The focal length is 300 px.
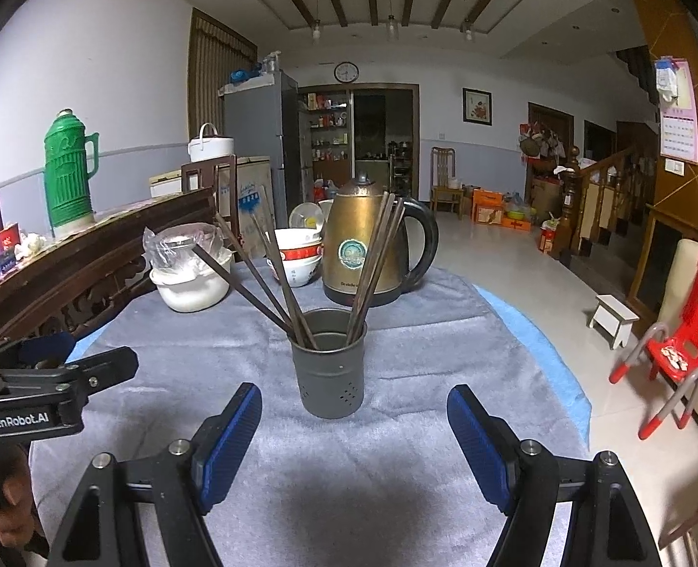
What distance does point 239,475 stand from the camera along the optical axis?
0.774ft

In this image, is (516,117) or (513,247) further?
(516,117)

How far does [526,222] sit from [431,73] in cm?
260.2

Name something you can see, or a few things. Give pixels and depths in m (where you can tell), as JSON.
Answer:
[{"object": "brass-coloured electric kettle", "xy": [347, 224], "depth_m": 0.503}, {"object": "plastic-wrapped bowl", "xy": [189, 274], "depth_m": 0.486}, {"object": "dark grey metal holder", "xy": [329, 366], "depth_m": 0.274}, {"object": "red chair", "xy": [681, 351]}]

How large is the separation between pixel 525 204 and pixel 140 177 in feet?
15.36

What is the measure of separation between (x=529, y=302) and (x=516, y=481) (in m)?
2.09

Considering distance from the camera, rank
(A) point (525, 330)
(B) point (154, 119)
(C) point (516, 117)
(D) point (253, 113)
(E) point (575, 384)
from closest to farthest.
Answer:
(E) point (575, 384) → (A) point (525, 330) → (B) point (154, 119) → (D) point (253, 113) → (C) point (516, 117)

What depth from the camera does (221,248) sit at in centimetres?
56.4

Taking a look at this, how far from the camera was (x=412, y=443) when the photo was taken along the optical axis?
27.1cm

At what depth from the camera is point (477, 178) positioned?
4.12 metres

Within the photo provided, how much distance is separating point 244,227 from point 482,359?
78.89 inches

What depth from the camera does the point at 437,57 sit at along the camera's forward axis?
3.36 m

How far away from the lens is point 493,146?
389.2cm

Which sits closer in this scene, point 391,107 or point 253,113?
point 253,113

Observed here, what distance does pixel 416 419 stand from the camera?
0.971 feet

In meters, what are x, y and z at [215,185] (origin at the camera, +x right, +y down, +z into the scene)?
(-0.759, -0.575, 1.527)

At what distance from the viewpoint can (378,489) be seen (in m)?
0.23

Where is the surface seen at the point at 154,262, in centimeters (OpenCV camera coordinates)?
(-37.2, -4.7, 48.5)
